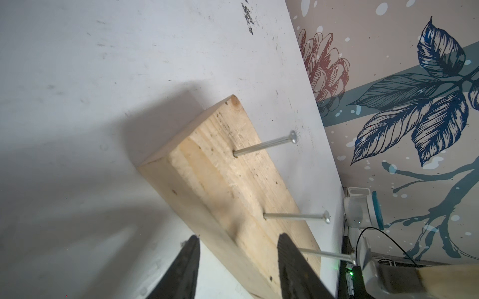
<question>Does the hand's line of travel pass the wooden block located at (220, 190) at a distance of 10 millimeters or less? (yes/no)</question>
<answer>No</answer>
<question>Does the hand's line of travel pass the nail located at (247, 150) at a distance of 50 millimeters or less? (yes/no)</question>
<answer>Yes</answer>
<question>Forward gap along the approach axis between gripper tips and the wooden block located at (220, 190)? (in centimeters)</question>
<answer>1.7 centimeters</answer>
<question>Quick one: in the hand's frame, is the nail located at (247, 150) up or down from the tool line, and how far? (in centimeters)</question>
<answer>3.6 centimeters up</answer>
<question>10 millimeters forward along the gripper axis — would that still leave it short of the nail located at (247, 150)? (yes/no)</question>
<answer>Yes</answer>
